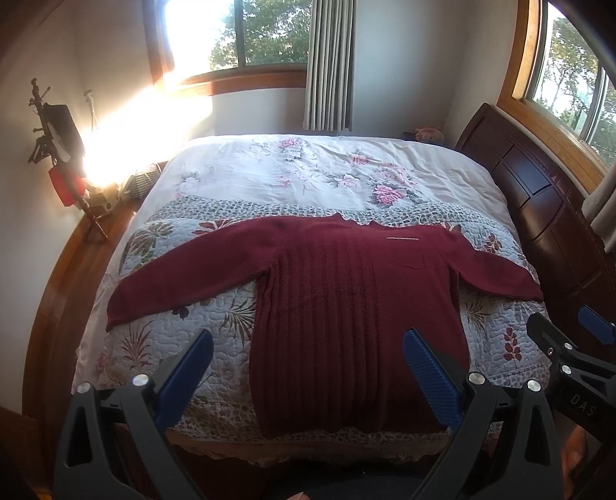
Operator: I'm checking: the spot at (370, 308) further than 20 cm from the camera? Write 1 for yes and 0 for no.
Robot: 1
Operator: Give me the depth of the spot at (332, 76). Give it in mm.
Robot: about 1341 mm
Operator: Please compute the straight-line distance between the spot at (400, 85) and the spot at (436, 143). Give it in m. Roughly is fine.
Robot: about 0.59 m
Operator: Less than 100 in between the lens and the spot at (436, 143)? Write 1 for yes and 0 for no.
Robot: 1
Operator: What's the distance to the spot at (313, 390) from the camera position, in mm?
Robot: about 356 mm
